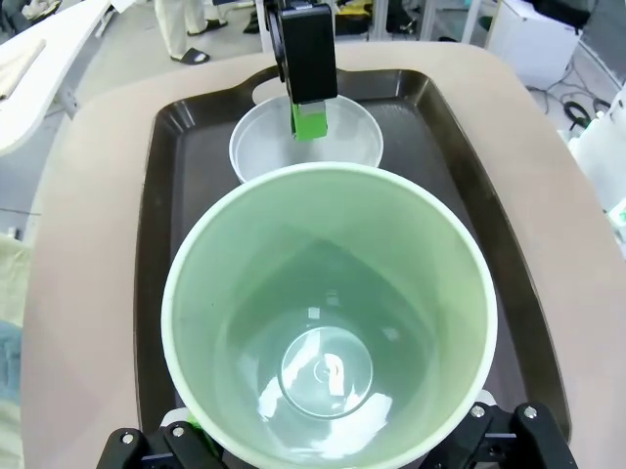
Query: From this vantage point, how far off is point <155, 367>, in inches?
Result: Around 8.6 in.
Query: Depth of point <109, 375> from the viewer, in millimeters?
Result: Around 228 mm.
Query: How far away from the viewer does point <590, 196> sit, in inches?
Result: Around 11.7 in.
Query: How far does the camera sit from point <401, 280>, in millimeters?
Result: Around 125 mm.
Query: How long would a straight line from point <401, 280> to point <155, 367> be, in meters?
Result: Around 0.185 m.
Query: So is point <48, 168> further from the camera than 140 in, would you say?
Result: No.
